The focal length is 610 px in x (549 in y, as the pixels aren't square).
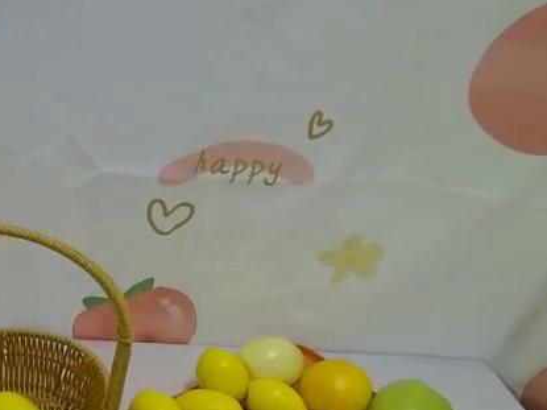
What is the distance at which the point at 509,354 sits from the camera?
0.86 meters

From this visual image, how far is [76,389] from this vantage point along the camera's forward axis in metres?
0.61

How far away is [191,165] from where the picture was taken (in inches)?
24.66

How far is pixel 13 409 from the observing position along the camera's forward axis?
1.703 feet

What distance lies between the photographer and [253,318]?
31.24 inches

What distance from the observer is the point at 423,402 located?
684mm

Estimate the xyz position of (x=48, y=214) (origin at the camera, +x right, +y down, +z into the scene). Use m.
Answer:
(-0.222, 0.005, 0.597)

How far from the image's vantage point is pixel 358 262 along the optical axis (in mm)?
782

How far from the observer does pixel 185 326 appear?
753 mm

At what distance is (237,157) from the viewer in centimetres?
64.4
